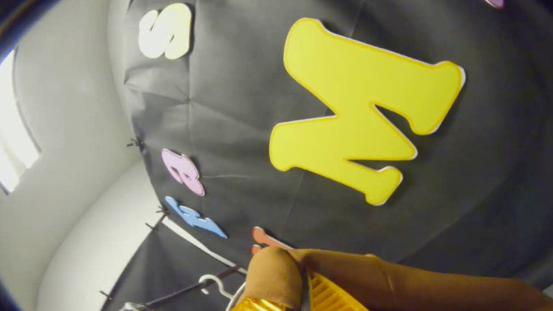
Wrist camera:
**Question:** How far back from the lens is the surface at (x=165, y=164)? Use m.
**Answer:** 0.842 m

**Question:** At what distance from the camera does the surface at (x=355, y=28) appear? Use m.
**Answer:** 0.264 m

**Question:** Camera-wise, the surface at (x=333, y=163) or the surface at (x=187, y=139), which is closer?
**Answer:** the surface at (x=333, y=163)

